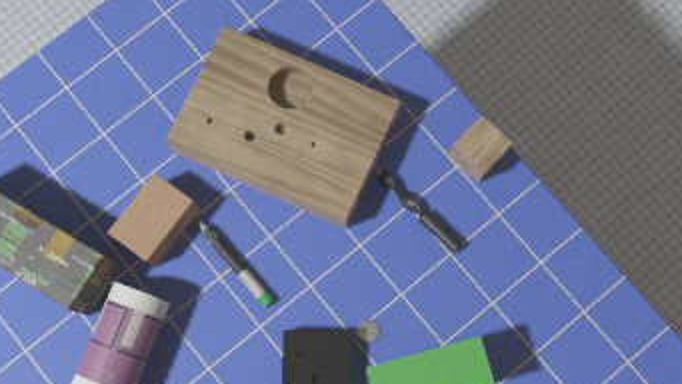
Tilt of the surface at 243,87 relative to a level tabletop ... 0°
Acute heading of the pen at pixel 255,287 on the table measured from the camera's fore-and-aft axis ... 40°
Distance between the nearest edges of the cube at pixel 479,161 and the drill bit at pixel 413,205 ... 2 inches
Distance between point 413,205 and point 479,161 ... 3 inches
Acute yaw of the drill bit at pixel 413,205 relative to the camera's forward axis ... 44°
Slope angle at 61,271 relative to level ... 0°
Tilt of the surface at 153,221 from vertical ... 90°
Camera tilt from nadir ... 14°
